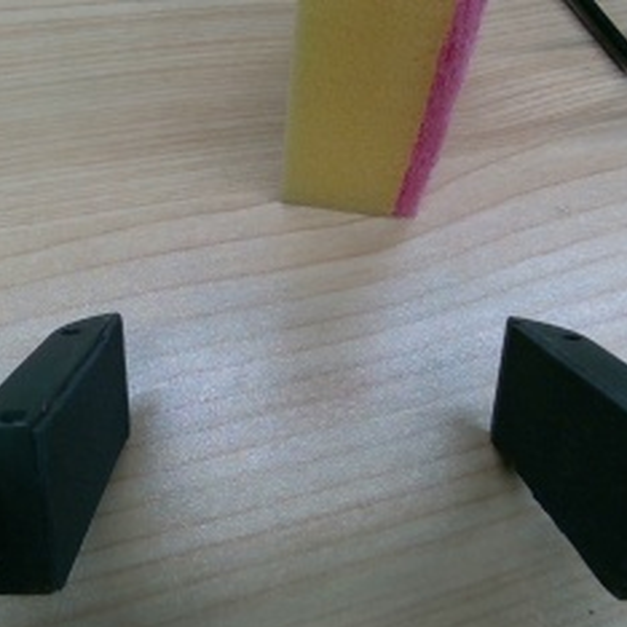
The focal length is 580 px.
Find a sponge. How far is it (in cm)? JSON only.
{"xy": [379, 103], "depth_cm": 10.6}
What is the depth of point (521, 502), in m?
0.102
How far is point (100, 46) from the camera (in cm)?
16.0
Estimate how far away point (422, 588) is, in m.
0.095
